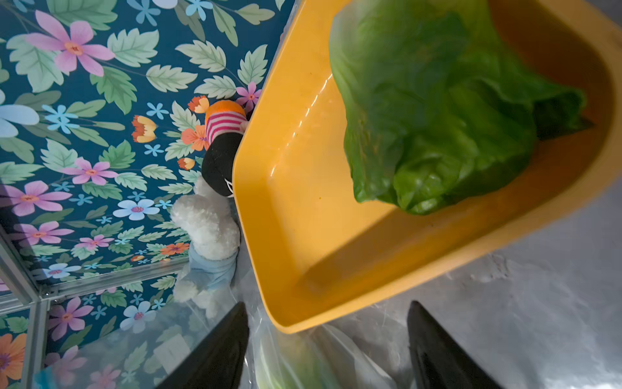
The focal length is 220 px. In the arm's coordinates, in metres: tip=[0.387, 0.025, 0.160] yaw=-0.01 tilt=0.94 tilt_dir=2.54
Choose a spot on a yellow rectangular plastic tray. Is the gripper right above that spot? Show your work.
Yellow rectangular plastic tray: pixel (338, 253)
Where the gripper would land: (402, 274)
Offset right in the picture ≈ -0.128 m
Offset up in the picture ≈ -0.026 m, after correcting for the viewing angle (in raw pixels, the point is above the landing spot)
Picture right, in the arm's axes = (cos(yaw), sin(yaw)) = (cos(-0.01), sin(-0.01)) = (1.000, -0.010)
Picture up, in the arm's axes = (-sin(yaw), cos(yaw)) = (0.010, 1.000)
Move = offset right * picture right + offset up * picture up = -0.128 * (1.000, -0.010) + (-0.026) * (0.010, 1.000) = (-0.128, -0.025) m
Goal = tip + move = (0.387, 0.025) + (-0.128, -0.025) = (0.259, 0.000) m
Length of the move = sqrt((-0.128)^2 + (-0.025)^2) = 0.130 m
Lined up (within 0.02 m)? 0.130 >= 0.02, so no
